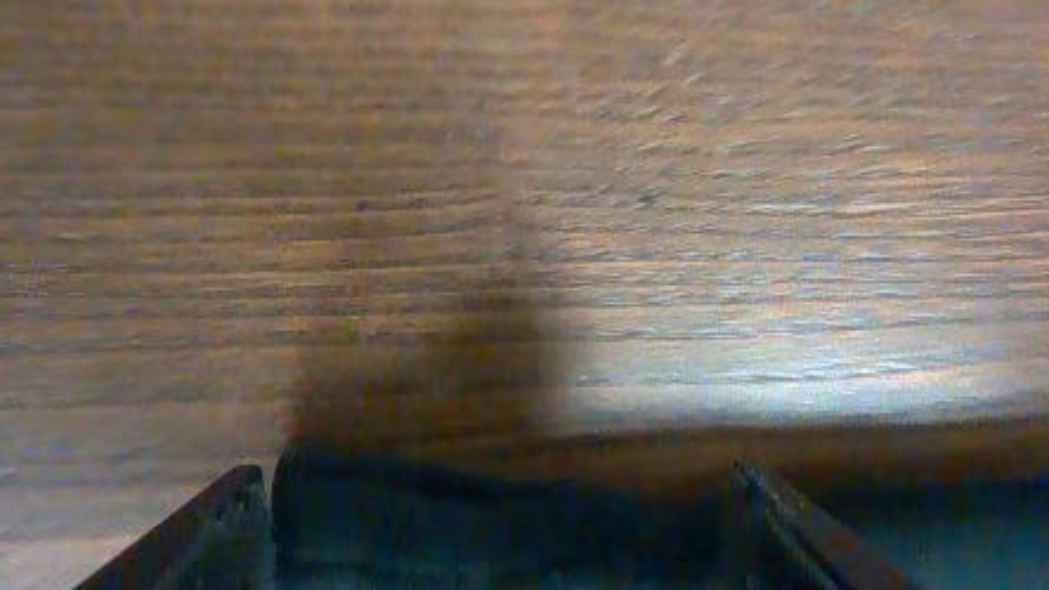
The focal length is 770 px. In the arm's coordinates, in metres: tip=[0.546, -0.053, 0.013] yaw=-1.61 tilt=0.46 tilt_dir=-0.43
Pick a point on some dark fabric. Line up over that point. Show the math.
Dark fabric: at (435, 560)
Going straight down, the gripper lands at: (477, 462)
Offset right in the picture ~ -0.005 m
Offset up in the picture ~ -0.013 m
Picture right, in the arm's axes = (cos(yaw), sin(yaw)) = (cos(-1.61), sin(-1.61)) = (-0.039, -0.999)
Picture up, in the arm's axes = (-sin(yaw), cos(yaw)) = (0.999, -0.039)
Move = offset right * picture right + offset up * picture up = -0.005 * (-0.039, -0.999) + (-0.013) * (0.999, -0.039) = (-0.013, 0.006) m
Goal = tip + move = (0.546, -0.053) + (-0.013, 0.006) = (0.533, -0.047) m
Distance to move = sqrt((-0.013)**2 + 0.006**2) = 0.014 m
Lined up before the move (within 0.02 m)? 0.014 < 0.02, so yes
